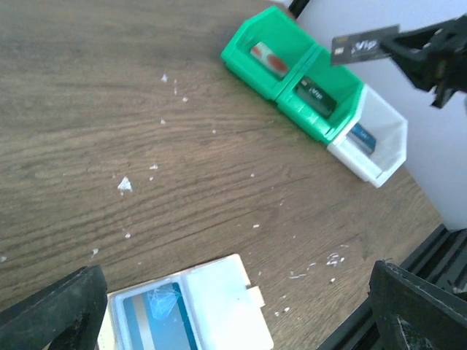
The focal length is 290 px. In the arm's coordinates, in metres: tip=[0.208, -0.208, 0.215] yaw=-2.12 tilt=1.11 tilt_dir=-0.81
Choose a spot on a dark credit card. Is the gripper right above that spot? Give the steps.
Dark credit card: at (359, 47)
Spot straight below the gripper: (131, 337)
Gap right in the picture ≈ 0.201 m
Gap up in the picture ≈ 0.338 m
Picture right, in the arm's axes = (cos(yaw), sin(yaw)) = (cos(-2.12), sin(-2.12)) = (-0.522, -0.853)
Picture up, in the arm's axes = (-sin(yaw), cos(yaw)) = (0.853, -0.522)
Move = gap right * picture right + gap up * picture up = 0.201 * (-0.522, -0.853) + 0.338 * (0.853, -0.522) = (0.183, -0.348) m
New position = tip + move = (0.208, -0.208) + (0.183, -0.348) = (0.391, -0.556) m
Length of the move = sqrt(0.183^2 + (-0.348)^2) = 0.393 m
Lined up (within 0.02 m)? 0.393 >= 0.02, so no
